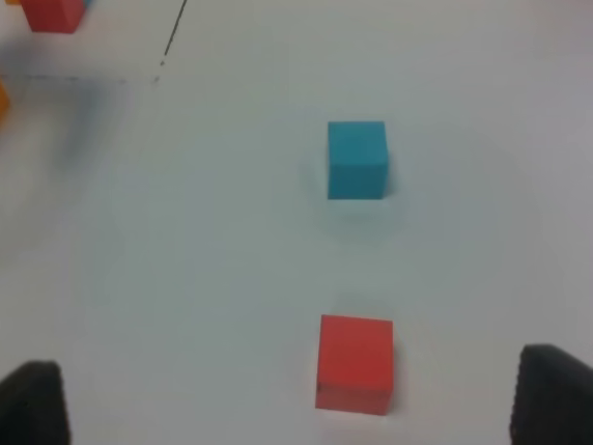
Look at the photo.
<question>A horizontal line sweeps down the photo from the top edge. Which of the blue cube seen at (357, 143) or the small matte red cube seen at (355, 374) does it touch first?
[a] the blue cube
[b] the small matte red cube</question>
<answer>[a]</answer>
<question>Which direction, right or left, do you sweep the blue cube seen at (357, 143) to get it closer to the gripper, as the camera sees it?
[a] right
[b] left</question>
<answer>[b]</answer>
